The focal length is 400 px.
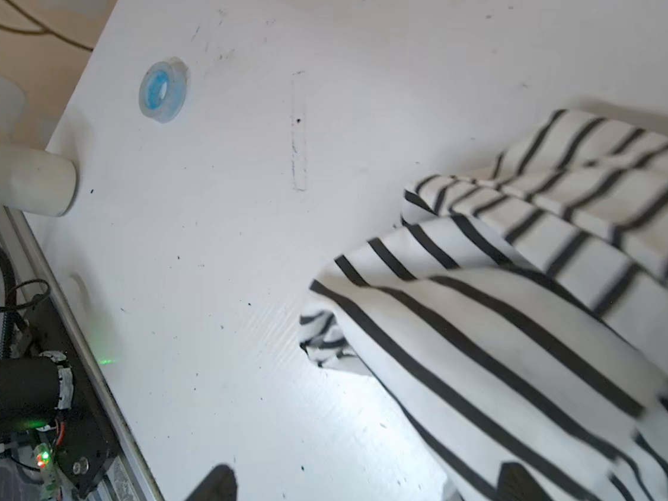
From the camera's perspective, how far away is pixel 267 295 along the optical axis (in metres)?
0.307

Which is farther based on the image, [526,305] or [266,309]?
[266,309]

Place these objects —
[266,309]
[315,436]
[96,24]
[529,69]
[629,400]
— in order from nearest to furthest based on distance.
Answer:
[629,400] → [529,69] → [315,436] → [266,309] → [96,24]

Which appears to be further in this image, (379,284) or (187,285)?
(187,285)

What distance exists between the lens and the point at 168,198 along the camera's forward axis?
15.03 inches

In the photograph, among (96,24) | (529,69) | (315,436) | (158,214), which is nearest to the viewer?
(529,69)

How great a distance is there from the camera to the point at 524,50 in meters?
0.228

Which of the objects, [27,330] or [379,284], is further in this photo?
[27,330]

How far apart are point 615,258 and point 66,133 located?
563 mm

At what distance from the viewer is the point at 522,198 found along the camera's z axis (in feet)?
0.488

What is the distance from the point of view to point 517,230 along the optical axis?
14.2 cm

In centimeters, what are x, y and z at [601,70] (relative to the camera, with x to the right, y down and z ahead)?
(14.5, -9.1, 20.6)

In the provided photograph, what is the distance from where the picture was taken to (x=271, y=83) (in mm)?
332

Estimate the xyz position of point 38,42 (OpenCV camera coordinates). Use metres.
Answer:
(-0.353, -0.234, 0.514)

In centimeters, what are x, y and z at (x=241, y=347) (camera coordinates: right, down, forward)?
(-7.0, 7.1, 31.4)

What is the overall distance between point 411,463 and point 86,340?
0.354 metres

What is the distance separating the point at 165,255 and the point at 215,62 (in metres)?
0.169

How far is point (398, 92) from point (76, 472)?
0.413 m

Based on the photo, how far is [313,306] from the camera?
0.617 feet

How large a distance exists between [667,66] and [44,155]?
542mm

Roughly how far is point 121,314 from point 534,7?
0.410m

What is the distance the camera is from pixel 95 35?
0.544m

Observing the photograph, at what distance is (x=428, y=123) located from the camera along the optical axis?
254 millimetres
